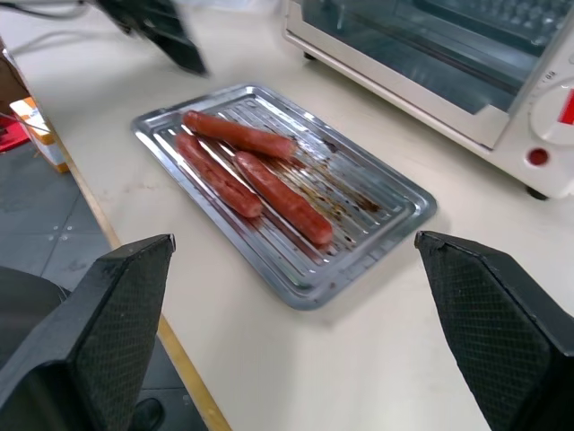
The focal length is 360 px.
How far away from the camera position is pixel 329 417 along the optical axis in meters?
0.181

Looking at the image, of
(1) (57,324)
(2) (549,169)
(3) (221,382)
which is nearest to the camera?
(1) (57,324)

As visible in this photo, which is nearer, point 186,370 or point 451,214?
point 186,370

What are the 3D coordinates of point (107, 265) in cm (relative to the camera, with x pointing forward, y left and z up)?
(7.6, 3.8, -1.1)

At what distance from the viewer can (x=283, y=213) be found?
0.262m

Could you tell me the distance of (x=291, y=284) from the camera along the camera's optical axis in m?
0.228

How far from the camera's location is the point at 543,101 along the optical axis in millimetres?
253

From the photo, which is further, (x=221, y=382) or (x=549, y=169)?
(x=549, y=169)

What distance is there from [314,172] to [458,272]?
0.234 m

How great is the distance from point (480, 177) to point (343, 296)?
0.187 m

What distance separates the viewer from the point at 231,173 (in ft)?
0.973

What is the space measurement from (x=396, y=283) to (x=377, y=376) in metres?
0.065

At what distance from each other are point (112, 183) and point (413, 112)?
283 millimetres

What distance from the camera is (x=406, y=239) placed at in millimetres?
260

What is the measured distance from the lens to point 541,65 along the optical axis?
0.817 ft

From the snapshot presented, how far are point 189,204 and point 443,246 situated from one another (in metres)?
0.230

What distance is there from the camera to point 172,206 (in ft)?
0.944

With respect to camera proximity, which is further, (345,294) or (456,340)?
(345,294)

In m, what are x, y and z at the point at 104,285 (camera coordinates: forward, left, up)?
(0.069, 0.035, -0.014)

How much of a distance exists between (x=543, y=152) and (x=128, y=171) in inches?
13.46

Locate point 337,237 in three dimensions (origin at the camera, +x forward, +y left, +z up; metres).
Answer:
(0.260, -0.041, -0.017)

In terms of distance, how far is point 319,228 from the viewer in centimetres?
24.6

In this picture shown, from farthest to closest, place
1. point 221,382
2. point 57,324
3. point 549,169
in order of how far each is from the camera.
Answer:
1. point 549,169
2. point 221,382
3. point 57,324
